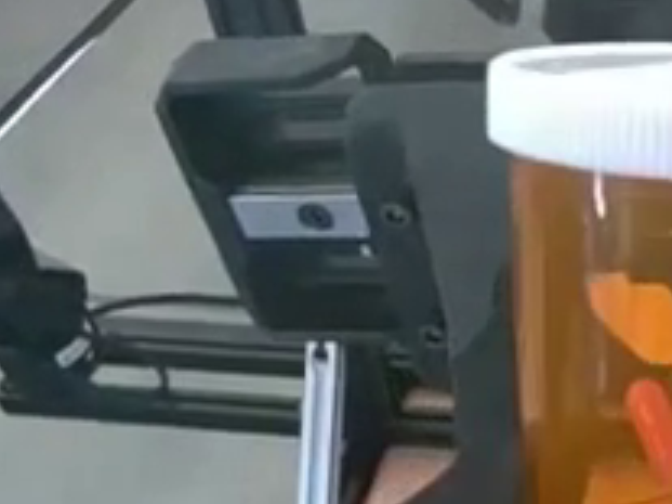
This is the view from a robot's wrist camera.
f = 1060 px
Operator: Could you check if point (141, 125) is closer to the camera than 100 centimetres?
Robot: No
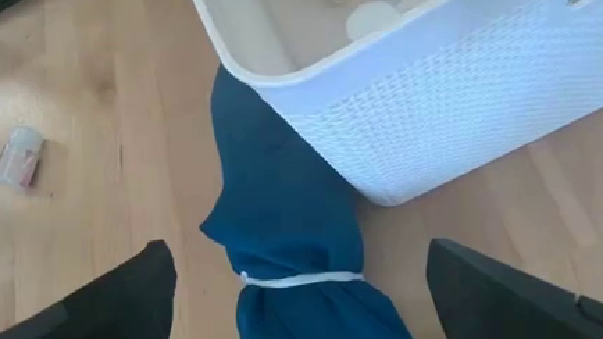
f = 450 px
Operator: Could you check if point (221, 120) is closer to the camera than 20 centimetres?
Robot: No
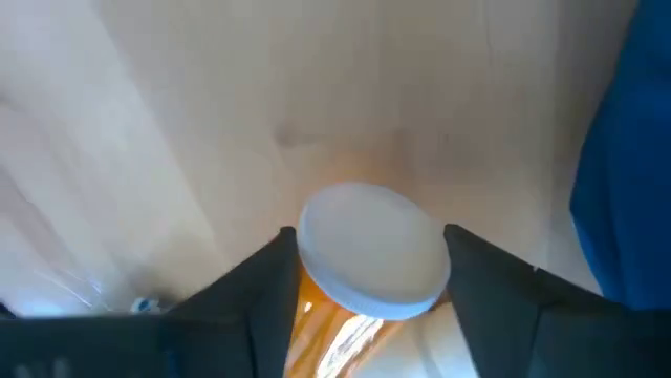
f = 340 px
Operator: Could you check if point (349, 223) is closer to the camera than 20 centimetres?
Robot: Yes
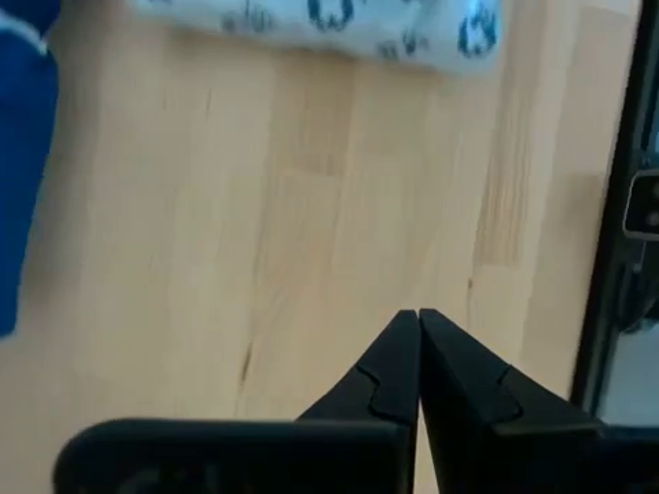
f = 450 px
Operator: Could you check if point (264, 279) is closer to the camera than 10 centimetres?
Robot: No
